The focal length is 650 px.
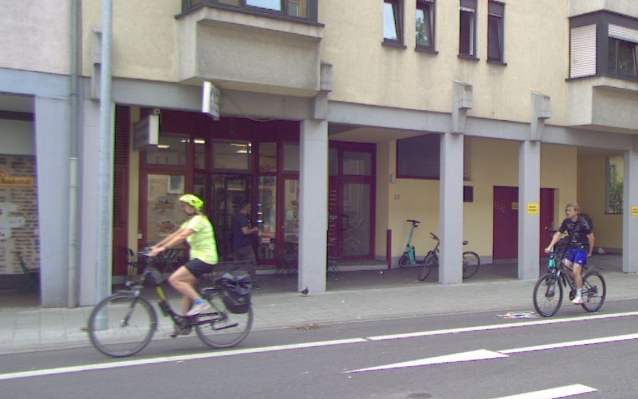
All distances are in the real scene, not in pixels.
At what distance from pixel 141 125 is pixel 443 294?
639 centimetres

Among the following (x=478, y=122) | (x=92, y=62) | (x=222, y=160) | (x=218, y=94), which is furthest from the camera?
(x=222, y=160)

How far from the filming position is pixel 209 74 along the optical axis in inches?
477

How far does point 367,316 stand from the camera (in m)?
9.86

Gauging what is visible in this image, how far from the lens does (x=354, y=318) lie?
9.74 m

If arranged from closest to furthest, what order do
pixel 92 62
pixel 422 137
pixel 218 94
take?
1. pixel 92 62
2. pixel 218 94
3. pixel 422 137

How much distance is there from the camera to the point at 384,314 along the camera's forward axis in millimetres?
9937

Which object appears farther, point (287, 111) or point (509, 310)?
point (287, 111)

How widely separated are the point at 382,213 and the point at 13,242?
8.40m

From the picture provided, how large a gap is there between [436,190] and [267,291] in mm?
10686

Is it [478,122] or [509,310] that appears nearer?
[509,310]

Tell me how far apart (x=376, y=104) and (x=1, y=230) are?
309 inches

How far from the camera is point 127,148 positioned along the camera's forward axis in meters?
14.9

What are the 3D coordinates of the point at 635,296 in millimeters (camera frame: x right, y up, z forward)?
(6097, -1803, 11735)

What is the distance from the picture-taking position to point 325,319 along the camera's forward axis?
9.73 m

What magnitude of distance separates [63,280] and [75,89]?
306cm

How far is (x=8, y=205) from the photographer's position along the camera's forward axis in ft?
46.4

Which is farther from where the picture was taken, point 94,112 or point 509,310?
point 94,112

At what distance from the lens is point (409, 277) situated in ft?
47.7

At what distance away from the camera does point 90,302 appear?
32.0 feet

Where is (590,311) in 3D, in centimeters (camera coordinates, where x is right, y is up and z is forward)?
(430, -172, 977)

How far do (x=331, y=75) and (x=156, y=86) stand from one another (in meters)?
3.36

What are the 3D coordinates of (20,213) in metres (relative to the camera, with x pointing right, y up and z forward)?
(-5.86, -0.28, 14.23)
